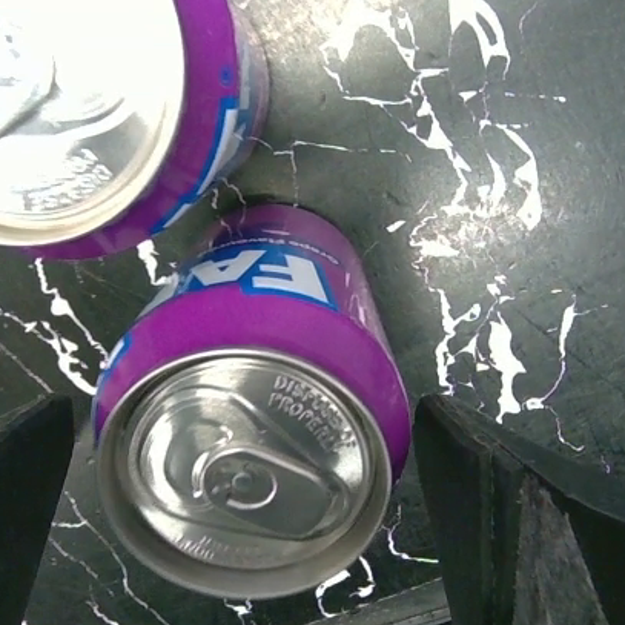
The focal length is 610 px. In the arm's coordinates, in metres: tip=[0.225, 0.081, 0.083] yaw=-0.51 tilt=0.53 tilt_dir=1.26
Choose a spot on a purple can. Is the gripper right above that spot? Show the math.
Purple can: pixel (292, 292)
Spot straight below the gripper: (244, 405)
Error right in the image ≈ 0.013 m
Error up in the image ≈ 0.037 m
Image right, in the arm's axes = (cos(yaw), sin(yaw)) = (cos(-0.51), sin(-0.51)) = (0.873, -0.488)
Image up, in the arm's axes = (-sin(yaw), cos(yaw)) = (0.488, 0.873)
Move = error right · image right + error up · image up = 0.013 · (0.873, -0.488) + 0.037 · (0.488, 0.873) = (0.029, 0.026) m
Target = tip + move = (0.225, 0.081) + (0.029, 0.026) = (0.254, 0.107) m
Distance to move = √(0.029² + 0.026²) = 0.039 m
Lined up (within 0.02 m)? 0.039 ≥ 0.02, so no
